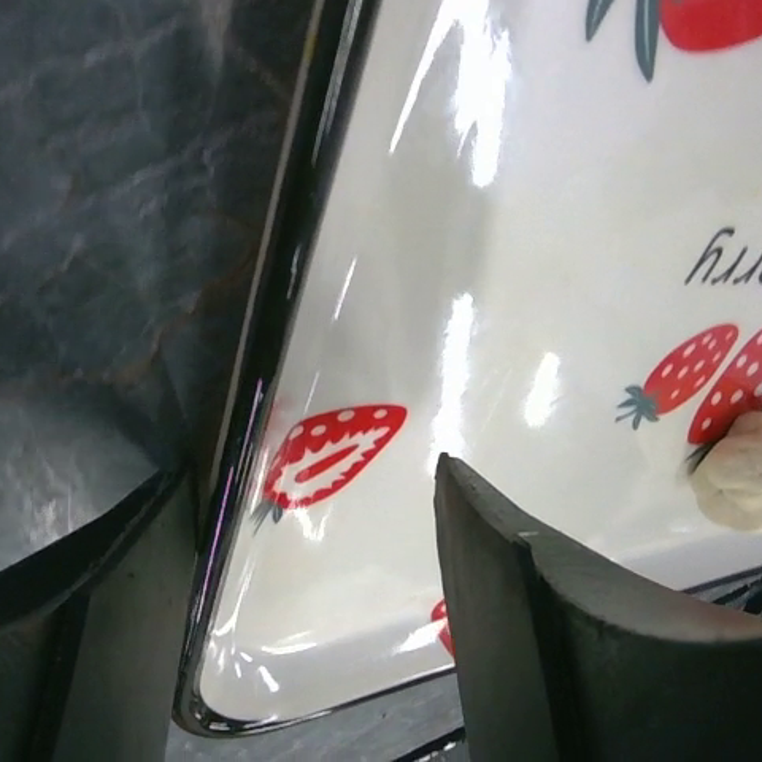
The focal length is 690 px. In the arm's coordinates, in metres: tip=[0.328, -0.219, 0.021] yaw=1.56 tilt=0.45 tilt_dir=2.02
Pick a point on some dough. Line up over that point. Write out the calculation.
Dough: at (758, 492)
Spot straight below the gripper: (304, 445)
Error right in the image ≈ 0.172 m
Error up in the image ≈ -0.080 m
Image right, in the arm's axes = (cos(yaw), sin(yaw)) = (cos(1.56), sin(1.56)) = (0.011, 1.000)
Image up, in the arm's axes = (-sin(yaw), cos(yaw)) = (-1.000, 0.011)
Move = error right × image right + error up × image up = 0.172 × (0.011, 1.000) + (-0.080) × (-1.000, 0.011) = (0.082, 0.171) m
Goal = tip + move = (0.328, -0.219) + (0.082, 0.171) = (0.410, -0.048) m
Length of the move = √(0.082² + 0.171²) = 0.190 m
Lined up already (within 0.02 m)? 0.190 ≥ 0.02, so no
